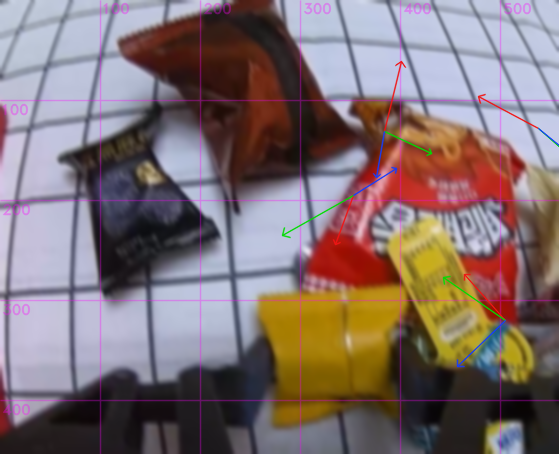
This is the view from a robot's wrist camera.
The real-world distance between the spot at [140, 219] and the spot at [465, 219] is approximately 13.5 centimetres.
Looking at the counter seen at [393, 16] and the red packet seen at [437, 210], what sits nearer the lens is the red packet.
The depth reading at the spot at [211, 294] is 17.6 centimetres.
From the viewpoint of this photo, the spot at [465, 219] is 16.6 centimetres away.
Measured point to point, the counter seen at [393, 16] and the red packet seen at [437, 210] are 16.1 centimetres apart.
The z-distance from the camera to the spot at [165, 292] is 17.5 centimetres.
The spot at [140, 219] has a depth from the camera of 16.2 centimetres.
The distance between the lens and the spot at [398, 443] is 15.6 centimetres.
